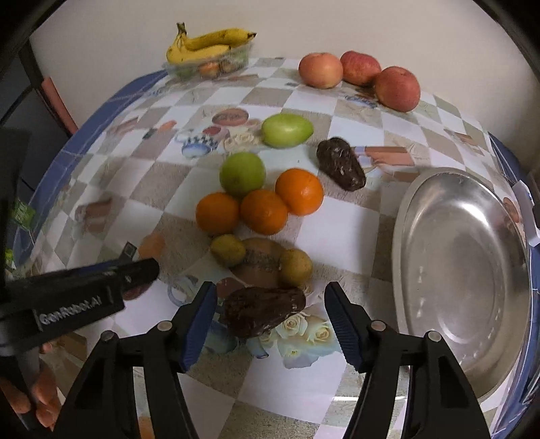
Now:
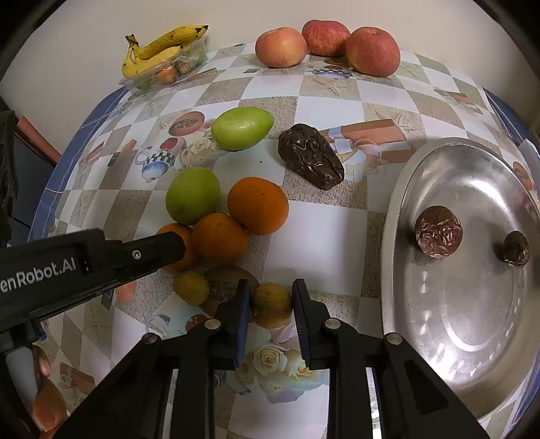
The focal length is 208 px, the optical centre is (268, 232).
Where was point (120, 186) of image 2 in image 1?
[156, 158]
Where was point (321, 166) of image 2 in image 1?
[351, 172]
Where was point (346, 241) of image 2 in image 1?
[362, 233]
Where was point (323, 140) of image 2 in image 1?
[352, 154]
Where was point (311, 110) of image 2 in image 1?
[342, 129]
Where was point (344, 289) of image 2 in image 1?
[359, 269]
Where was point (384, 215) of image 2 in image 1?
[393, 219]
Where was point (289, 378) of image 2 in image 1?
[306, 343]
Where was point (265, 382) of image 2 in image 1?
[283, 345]
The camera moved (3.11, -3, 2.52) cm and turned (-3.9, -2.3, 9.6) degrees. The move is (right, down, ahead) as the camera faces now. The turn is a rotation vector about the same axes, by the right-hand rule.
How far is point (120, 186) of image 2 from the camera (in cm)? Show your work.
Match in image 1: (156, 158)
Lens distortion: too large to triangulate
Depth by eye ~ 20.3 cm
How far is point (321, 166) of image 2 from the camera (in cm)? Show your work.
Match in image 1: (351, 172)
Lens distortion: too large to triangulate
Depth by eye ~ 13.2 cm
